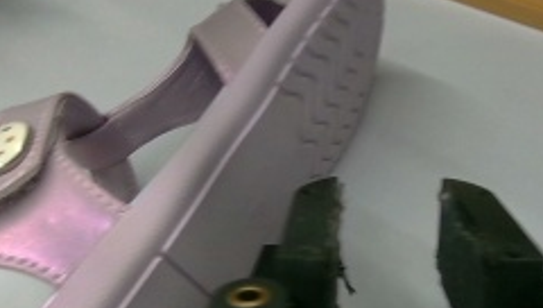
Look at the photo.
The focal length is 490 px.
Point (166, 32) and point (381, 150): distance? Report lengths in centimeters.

13.4 cm

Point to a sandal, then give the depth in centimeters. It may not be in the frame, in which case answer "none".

(243, 143), 12.0 cm

